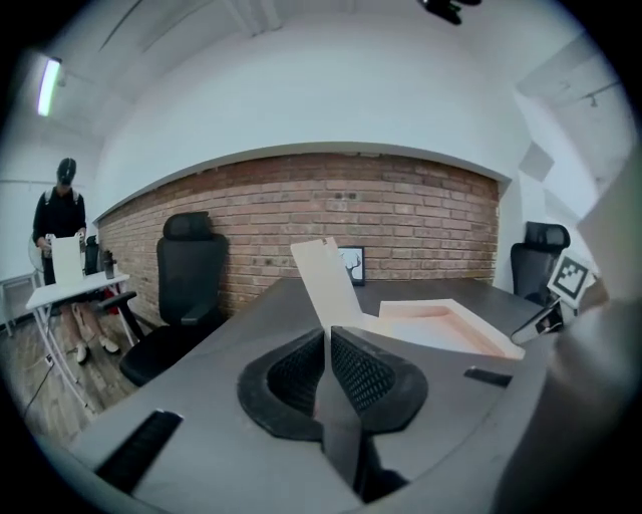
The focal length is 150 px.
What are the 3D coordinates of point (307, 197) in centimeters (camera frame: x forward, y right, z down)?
(76.6, -8.7, -30.7)

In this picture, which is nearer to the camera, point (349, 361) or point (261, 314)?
point (349, 361)

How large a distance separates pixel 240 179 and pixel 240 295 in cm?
71.8

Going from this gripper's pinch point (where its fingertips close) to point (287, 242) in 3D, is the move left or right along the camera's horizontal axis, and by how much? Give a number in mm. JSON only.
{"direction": "left", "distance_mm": 206}

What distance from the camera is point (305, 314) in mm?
441

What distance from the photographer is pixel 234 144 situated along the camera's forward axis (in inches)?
24.66

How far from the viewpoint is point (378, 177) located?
2.367 ft

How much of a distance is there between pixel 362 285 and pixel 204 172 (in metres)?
1.238

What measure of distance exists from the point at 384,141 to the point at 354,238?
0.496 m

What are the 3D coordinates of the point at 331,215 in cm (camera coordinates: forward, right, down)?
(76.7, 4.0, -20.7)

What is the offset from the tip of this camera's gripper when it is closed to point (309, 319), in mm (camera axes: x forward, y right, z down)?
(305, -50, 134)

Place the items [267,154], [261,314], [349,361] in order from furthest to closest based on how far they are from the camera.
[267,154] → [261,314] → [349,361]

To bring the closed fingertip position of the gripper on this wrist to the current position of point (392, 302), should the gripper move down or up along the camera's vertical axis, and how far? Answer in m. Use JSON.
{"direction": "down", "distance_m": 0.085}

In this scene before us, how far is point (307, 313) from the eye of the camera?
448 mm

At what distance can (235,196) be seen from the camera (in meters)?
0.798

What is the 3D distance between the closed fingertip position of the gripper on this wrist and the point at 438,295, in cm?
66.1

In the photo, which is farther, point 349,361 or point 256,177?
point 256,177

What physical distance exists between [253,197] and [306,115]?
51.7cm

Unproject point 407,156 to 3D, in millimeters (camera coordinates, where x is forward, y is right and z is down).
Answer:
(639, 433, -512)

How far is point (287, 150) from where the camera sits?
2.159 feet

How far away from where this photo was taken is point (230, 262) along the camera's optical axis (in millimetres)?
847

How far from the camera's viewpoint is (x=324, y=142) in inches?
23.46

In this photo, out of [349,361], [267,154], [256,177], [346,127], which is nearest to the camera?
[349,361]

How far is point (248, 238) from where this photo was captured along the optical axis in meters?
0.819

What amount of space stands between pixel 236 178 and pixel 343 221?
698 mm

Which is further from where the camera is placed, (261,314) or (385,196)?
(385,196)

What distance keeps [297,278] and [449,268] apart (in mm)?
892
